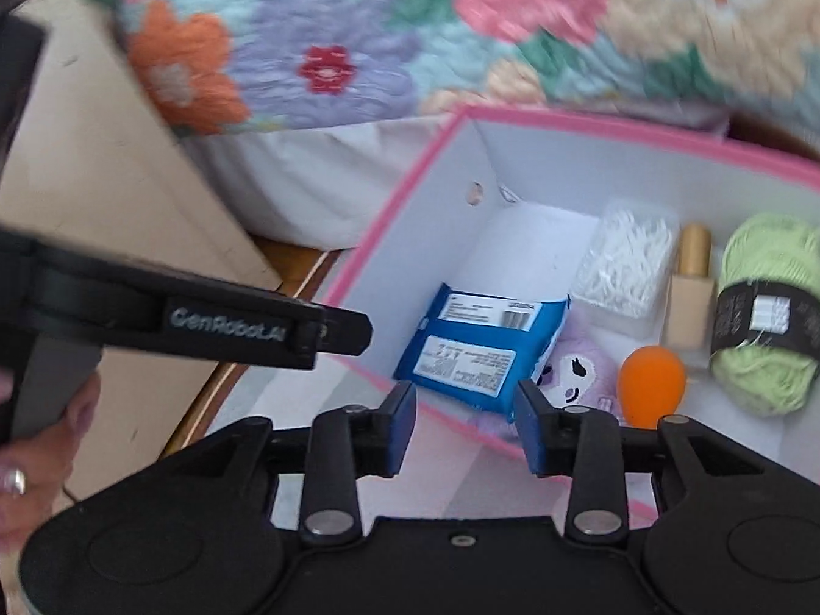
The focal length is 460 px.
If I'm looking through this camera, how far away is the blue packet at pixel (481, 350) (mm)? 288 millimeters
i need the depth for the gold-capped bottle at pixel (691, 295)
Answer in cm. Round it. 26 centimeters
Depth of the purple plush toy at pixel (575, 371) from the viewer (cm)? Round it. 26 centimeters
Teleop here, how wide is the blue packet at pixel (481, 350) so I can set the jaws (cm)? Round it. 7 centimeters
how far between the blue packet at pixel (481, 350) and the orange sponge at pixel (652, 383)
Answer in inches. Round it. 4 inches
